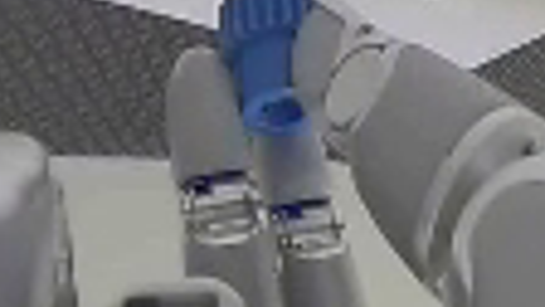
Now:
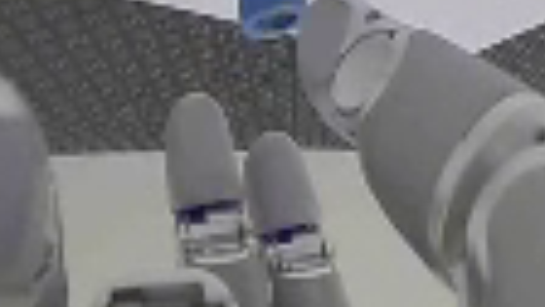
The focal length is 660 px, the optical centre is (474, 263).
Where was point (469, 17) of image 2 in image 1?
[458, 42]
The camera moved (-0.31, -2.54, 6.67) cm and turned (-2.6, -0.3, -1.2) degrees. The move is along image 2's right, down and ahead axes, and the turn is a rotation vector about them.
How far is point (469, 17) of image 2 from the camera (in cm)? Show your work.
Same point in image 1: (458, 42)
Lens distortion: too large to triangulate
Depth by eye ≈ 25.4 cm
